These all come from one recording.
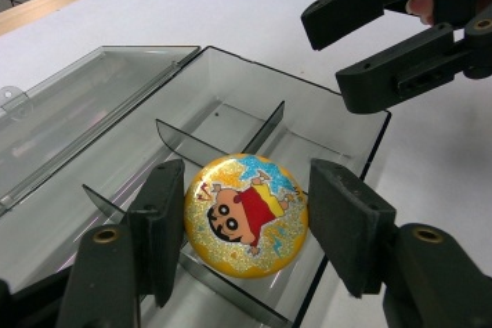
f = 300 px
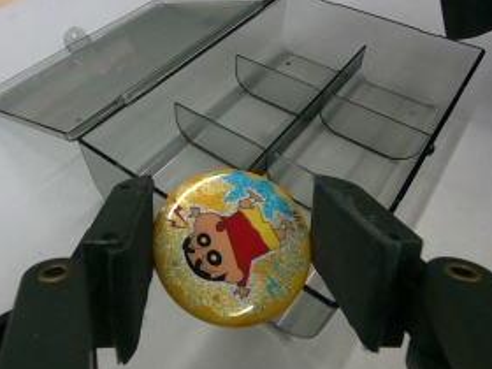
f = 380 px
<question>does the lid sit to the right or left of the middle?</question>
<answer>left</answer>
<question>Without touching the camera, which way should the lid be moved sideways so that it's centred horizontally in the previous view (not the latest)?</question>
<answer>right</answer>
